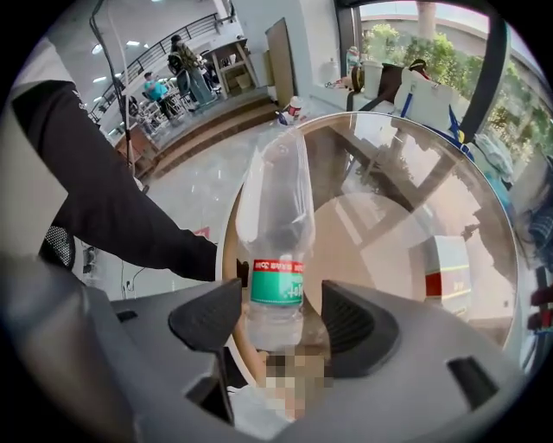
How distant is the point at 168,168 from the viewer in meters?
1.203

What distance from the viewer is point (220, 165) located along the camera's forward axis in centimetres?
100.0

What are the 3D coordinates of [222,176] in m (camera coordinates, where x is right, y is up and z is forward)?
(-0.440, 0.315, 0.918)

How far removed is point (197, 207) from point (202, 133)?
1.136 m

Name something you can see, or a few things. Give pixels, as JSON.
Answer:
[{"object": "bottle", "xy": [275, 242]}]

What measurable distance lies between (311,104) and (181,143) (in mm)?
1610

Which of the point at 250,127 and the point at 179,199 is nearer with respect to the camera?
the point at 179,199

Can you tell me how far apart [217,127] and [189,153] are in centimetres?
44.7

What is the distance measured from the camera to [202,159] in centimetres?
113.4

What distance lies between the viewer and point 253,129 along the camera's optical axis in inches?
48.11

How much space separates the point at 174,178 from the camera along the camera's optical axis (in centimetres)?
110.3

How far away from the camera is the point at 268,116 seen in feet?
3.988

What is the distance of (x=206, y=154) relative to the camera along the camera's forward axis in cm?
116.7

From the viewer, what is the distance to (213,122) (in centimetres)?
126.9

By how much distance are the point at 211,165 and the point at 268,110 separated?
0.918 m

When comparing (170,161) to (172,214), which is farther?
(170,161)

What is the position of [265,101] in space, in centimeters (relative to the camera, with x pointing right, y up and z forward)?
(-18.3, 145.8, 130.1)

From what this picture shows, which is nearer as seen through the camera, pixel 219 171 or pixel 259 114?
pixel 219 171
